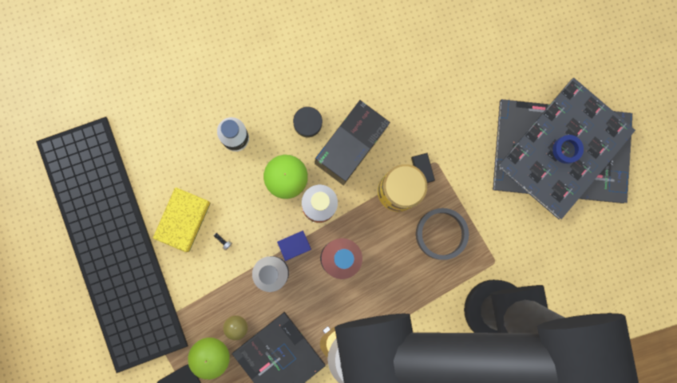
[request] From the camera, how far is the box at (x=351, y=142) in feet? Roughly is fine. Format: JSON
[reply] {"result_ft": 4}
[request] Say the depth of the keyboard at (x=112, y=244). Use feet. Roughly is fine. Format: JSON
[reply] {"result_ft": 4}
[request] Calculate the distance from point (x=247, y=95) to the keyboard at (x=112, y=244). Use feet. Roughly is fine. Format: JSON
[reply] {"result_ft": 1}
